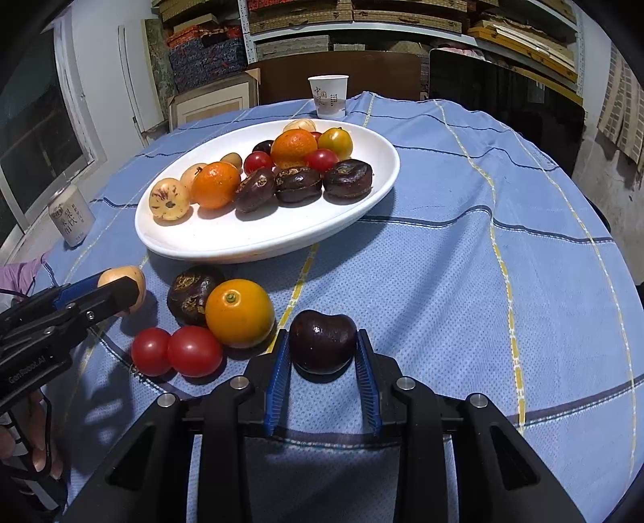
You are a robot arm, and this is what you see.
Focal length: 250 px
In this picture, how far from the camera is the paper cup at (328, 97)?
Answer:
Maybe 35.5 cm.
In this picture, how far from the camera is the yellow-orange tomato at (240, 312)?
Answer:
Maybe 11.0 cm.
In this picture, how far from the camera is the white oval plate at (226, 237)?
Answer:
Maybe 18.1 cm.
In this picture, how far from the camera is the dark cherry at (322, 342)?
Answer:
Maybe 10.8 cm.
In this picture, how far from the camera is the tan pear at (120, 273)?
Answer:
Maybe 12.2 cm.
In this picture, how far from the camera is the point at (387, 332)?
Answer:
Maybe 13.0 cm.
